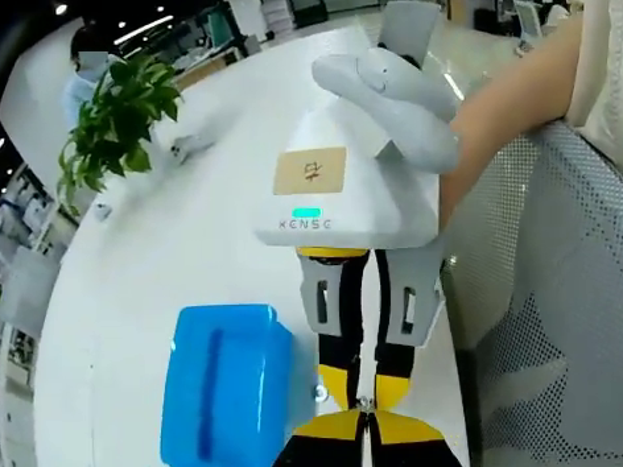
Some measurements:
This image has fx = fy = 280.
Question: Depth estimate for the surface at x=353, y=139, please.
a: 1 inch b: 2 inches c: 7 inches d: 3 inches
Answer: d

Question: is the camera less than 3 inches away from the surface at x=539, y=244
a: No b: Yes
Answer: a

Question: Measure the straight-line distance from the surface at x=353, y=139 to the surface at x=343, y=403.
a: 12 inches b: 3 inches c: 24 inches d: 6 inches
Answer: d

Question: Out of the surface at x=429, y=152 and the surface at x=267, y=172, which one is the farther away?
a: the surface at x=267, y=172 b: the surface at x=429, y=152
Answer: a

Question: For the surface at x=489, y=416 and the surface at x=342, y=235, how much farther from the camera is the first?
a: 3 inches b: 6 inches
Answer: a

Question: depth from camera for the surface at x=343, y=403
a: 9 inches b: 4 inches c: 6 inches
Answer: c

